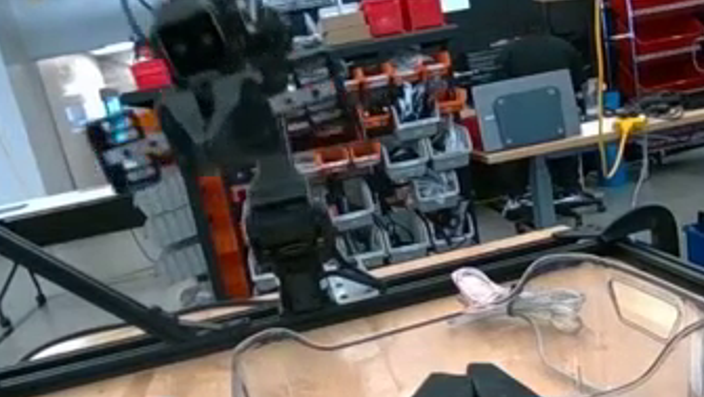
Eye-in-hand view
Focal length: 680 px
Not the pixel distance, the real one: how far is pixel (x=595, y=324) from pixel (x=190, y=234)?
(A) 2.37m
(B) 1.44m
A
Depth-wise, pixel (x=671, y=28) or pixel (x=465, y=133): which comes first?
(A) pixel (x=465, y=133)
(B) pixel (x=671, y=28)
A
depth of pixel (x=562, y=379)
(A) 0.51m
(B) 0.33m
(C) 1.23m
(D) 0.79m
A
